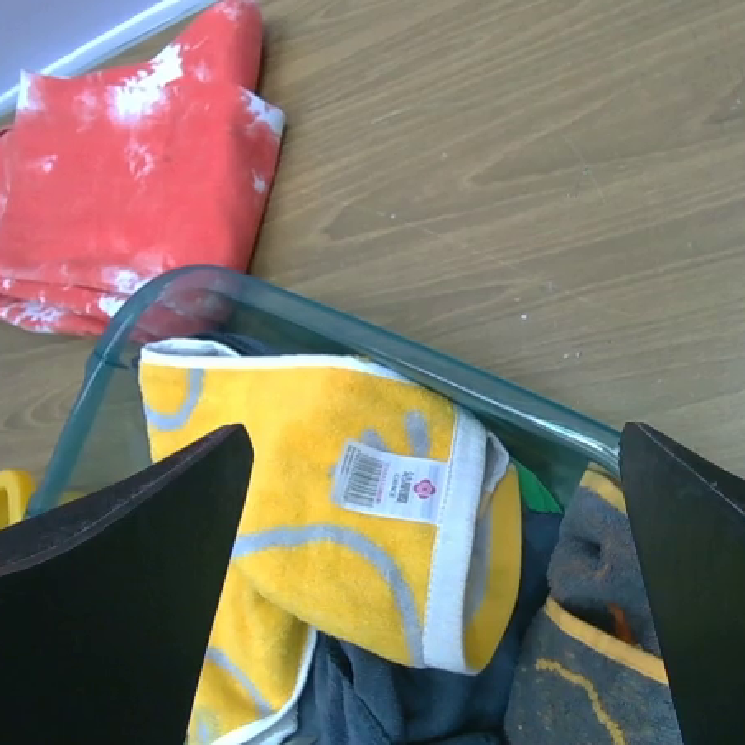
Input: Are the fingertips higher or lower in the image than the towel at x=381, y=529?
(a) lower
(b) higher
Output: b
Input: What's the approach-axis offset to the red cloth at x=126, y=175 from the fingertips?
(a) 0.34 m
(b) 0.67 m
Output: a
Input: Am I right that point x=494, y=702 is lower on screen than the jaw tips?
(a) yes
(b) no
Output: a
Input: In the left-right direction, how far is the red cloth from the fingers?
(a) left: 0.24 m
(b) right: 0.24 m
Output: a
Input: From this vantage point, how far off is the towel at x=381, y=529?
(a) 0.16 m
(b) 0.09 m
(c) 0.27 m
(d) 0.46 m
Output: c
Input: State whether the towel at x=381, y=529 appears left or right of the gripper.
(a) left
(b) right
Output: a
